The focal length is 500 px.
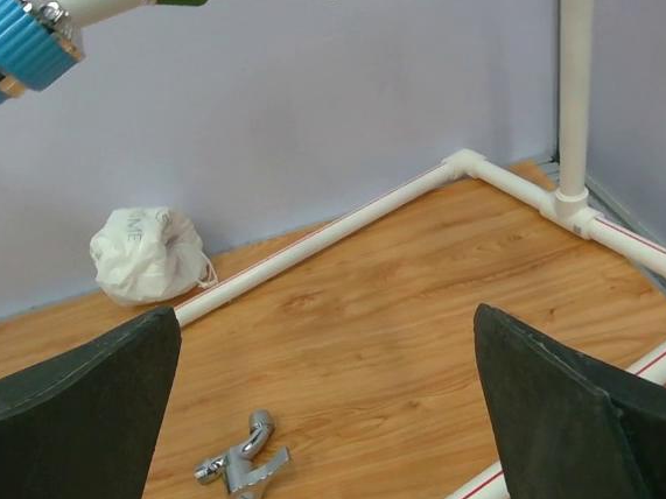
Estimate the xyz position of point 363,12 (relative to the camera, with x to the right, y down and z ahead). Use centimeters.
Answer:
(3.6, -28.3, 59.9)

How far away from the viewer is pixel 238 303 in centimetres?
63.4

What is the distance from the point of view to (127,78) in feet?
1.988

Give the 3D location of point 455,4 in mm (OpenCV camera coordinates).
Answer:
(148, -297, 607)

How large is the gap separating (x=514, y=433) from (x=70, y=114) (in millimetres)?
663

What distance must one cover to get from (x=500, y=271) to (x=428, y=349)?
5.15 inches

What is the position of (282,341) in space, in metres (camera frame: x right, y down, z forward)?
(-0.057, 0.103, 0.563)

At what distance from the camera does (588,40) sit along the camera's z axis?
450mm

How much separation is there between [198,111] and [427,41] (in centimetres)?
30.2

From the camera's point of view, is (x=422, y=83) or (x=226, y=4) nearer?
(x=226, y=4)

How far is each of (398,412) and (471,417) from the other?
6.5 cm

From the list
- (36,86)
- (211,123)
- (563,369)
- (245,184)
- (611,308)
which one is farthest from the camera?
(245,184)

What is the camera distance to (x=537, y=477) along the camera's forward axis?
103 millimetres

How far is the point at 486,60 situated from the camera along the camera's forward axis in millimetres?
651

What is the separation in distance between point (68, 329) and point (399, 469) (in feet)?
1.675

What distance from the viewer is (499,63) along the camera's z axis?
65.6cm

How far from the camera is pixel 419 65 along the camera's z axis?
0.643 metres

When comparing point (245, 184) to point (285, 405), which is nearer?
point (285, 405)

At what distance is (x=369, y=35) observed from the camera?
0.614m

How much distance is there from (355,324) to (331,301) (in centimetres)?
5.2

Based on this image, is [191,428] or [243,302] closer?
[191,428]

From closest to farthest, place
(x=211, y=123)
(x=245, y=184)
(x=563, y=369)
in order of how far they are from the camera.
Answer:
(x=563, y=369) → (x=211, y=123) → (x=245, y=184)

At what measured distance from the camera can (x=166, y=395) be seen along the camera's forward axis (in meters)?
0.138
